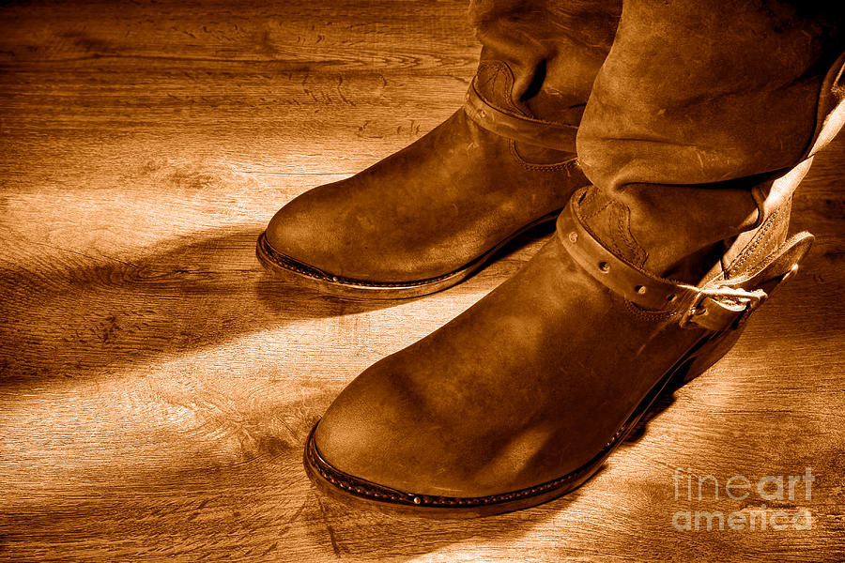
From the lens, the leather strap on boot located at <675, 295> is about forty-three centimetres away.
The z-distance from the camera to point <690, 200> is thirty-nine centimetres.
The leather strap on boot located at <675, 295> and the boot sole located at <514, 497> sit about fifteen centimetres from each other.
